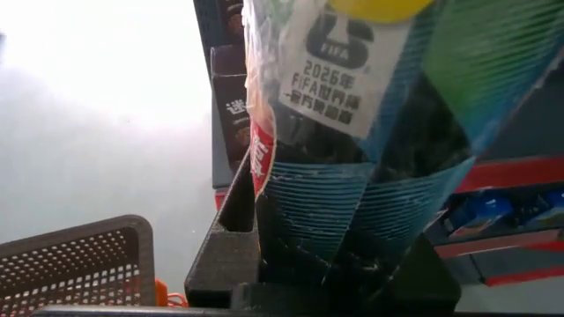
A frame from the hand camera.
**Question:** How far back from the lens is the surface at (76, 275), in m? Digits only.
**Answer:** 0.392

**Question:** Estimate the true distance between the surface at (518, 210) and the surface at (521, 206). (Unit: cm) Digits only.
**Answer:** 0.8

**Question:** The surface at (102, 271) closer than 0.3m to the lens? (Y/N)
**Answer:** N.

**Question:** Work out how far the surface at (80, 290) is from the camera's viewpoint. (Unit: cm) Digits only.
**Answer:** 38.8

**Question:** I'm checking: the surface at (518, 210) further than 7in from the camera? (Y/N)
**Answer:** Y.

